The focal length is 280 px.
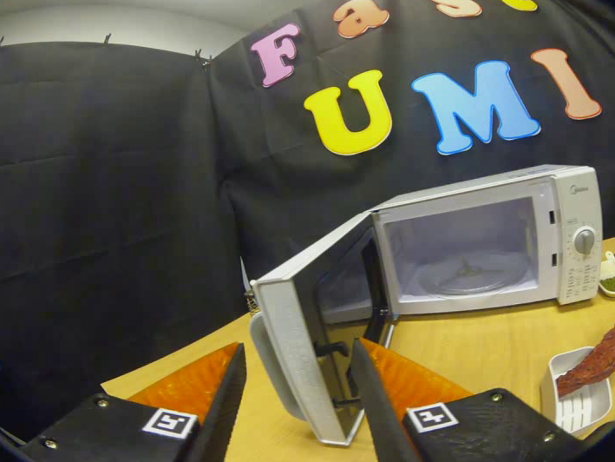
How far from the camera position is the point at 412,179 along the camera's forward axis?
80.1cm

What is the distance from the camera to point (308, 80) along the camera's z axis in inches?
36.23

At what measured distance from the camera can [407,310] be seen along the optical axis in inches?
18.66

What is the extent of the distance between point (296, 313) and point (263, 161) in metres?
0.98

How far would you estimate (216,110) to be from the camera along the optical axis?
1.14m

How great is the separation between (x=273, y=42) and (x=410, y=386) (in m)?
1.34

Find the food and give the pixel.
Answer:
[601, 353]

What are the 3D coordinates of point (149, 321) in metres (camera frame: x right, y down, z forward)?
(-0.539, 0.357, 0.822)

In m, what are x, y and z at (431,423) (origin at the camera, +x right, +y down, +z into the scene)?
(0.037, 0.065, 0.059)

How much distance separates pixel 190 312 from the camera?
0.93m

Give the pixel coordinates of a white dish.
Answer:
(579, 404)

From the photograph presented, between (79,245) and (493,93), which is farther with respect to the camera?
(79,245)

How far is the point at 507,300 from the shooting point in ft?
1.21

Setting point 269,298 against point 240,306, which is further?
point 240,306

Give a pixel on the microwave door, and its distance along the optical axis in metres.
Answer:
[302, 343], 0.169 metres

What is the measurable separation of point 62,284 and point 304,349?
2.904ft

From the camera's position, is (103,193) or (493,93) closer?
(493,93)

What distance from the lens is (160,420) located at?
2.32 inches

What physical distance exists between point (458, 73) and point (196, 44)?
2.02 m

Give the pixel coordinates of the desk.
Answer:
(488,343)

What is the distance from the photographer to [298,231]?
3.410 feet
